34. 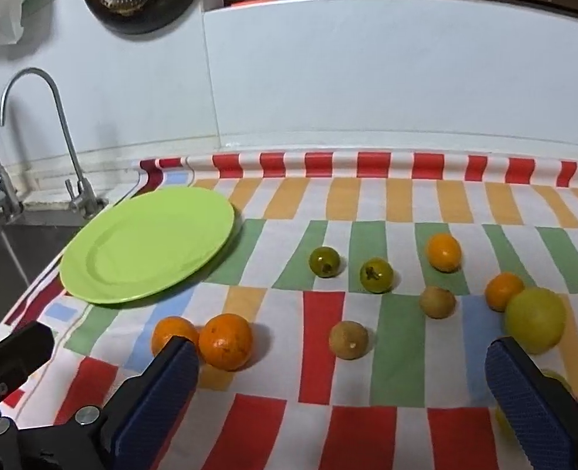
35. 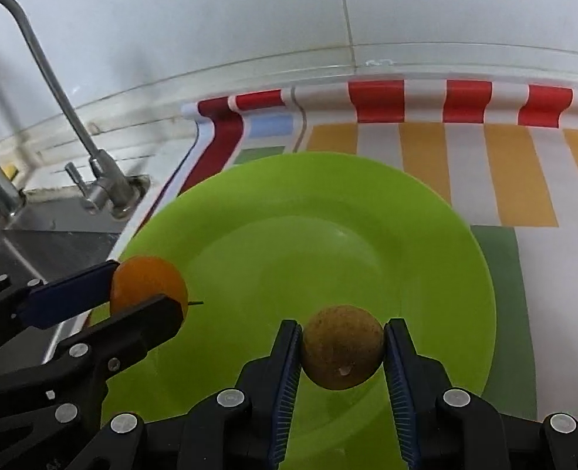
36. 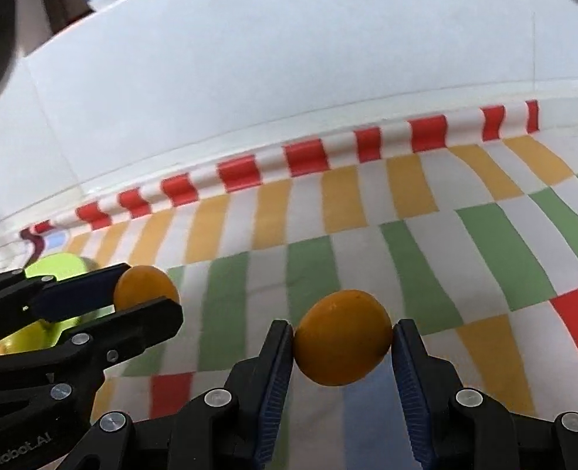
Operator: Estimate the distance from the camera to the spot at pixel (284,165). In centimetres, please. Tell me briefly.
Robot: Roughly 38.4 cm from the viewpoint.
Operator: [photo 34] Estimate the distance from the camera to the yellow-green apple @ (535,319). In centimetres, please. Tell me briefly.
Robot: Around 20.4 cm.
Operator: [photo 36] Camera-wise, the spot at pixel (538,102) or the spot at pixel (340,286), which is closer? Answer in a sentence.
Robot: The spot at pixel (340,286) is nearer the lens.
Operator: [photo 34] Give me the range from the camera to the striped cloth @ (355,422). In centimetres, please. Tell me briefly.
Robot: Around 20.7 cm.
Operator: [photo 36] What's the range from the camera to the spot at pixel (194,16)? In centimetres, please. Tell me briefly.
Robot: Looks like 30.7 cm.
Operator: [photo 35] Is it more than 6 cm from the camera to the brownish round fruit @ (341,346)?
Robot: Yes
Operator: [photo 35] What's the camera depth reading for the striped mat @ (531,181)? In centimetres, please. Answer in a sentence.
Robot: It's 19.9 cm away.
